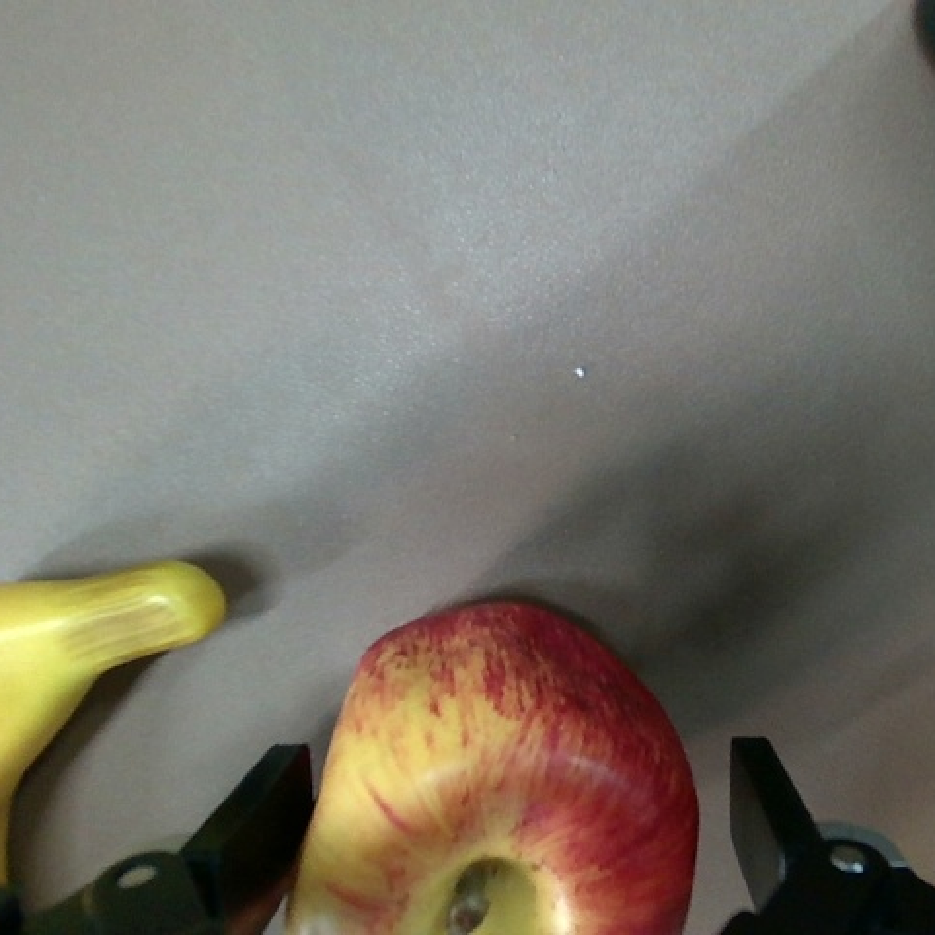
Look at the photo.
**Question:** To drop the curved yellow banana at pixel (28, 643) out of the shot soonest, which way should the camera pan, left or right?
A) left
B) right
**Answer:** B

**Question:** When listing objects in order starting from the image's right edge, does the curved yellow banana come after or before the gripper?
A) before
B) after
**Answer:** B

